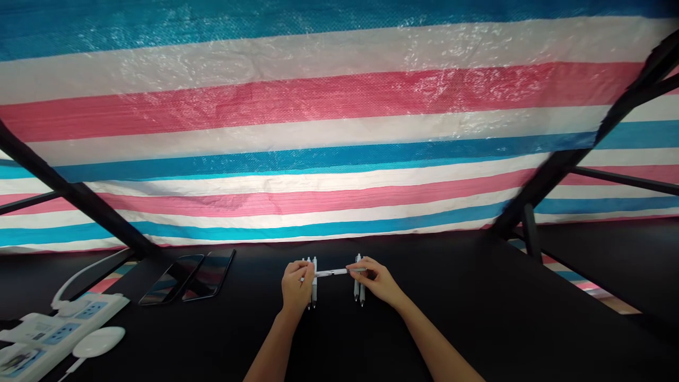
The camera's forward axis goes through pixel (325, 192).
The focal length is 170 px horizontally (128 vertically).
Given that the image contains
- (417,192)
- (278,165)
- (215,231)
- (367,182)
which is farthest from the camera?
(215,231)

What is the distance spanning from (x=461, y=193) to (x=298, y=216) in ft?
1.379

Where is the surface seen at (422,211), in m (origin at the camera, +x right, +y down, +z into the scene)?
(0.255, 0.068, 0.440)

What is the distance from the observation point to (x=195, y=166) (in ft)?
1.075

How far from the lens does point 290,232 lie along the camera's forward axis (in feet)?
1.514

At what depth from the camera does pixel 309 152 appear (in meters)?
0.306

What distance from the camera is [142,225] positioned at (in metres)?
0.508

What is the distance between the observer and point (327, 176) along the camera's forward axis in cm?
34.7

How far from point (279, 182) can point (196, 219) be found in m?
0.260

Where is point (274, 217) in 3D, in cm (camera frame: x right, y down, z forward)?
(-12.6, 8.4, 41.0)

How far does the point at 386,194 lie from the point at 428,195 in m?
0.111

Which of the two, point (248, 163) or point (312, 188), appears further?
point (312, 188)

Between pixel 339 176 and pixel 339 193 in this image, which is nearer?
pixel 339 176

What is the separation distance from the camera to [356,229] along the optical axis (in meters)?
0.471

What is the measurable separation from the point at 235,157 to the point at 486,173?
0.549 metres

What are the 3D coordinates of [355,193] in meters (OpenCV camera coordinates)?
(0.067, 0.006, 0.377)

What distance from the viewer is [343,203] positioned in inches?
15.37

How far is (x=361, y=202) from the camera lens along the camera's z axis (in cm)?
39.6

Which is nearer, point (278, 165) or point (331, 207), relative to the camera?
point (278, 165)

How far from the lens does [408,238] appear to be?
1.871 ft

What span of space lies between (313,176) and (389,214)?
238 mm

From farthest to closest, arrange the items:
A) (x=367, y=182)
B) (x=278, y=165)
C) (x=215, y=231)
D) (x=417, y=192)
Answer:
(x=215, y=231) → (x=417, y=192) → (x=367, y=182) → (x=278, y=165)

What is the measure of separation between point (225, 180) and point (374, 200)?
34.4 centimetres
